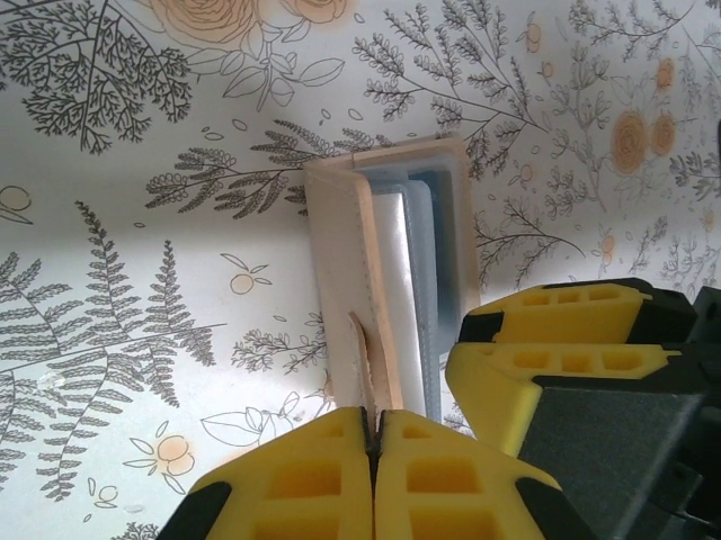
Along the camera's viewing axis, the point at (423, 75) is 19.2 centimetres out.
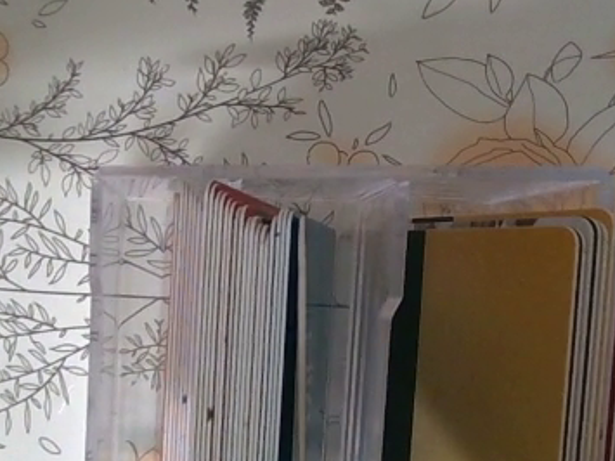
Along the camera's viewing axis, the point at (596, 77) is 17.3 centimetres out.
